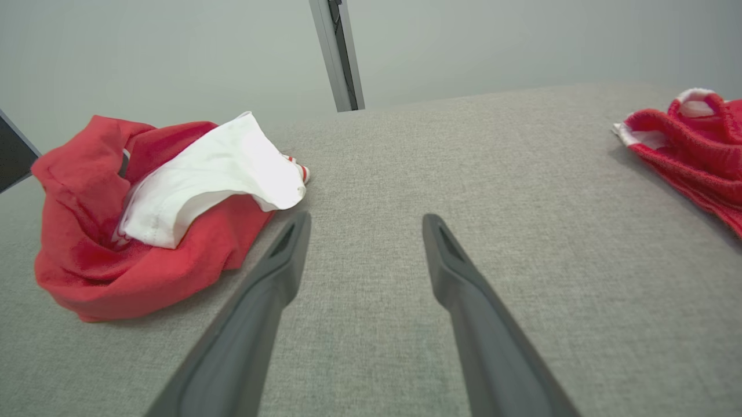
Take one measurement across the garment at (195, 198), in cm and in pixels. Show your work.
Real size ~ 11.8 cm
Edges: (124, 236), (281, 153)
Size in pixels = sqrt((281 - 124)**2 + (236 - 153)**2) = 178 px
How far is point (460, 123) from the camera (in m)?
0.300
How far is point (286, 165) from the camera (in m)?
0.226
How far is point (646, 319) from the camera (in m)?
0.127
